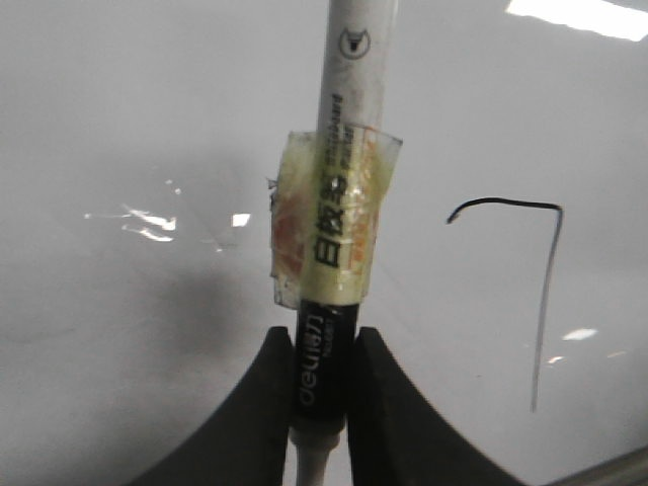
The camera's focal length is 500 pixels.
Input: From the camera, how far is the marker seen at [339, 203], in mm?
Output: 98 mm
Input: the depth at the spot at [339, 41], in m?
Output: 0.097 m
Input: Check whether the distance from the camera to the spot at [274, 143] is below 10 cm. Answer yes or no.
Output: no
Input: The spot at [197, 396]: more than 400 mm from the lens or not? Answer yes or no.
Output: no
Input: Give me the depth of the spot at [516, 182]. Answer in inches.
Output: 9.9 in
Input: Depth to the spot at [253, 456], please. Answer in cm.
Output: 6.6 cm
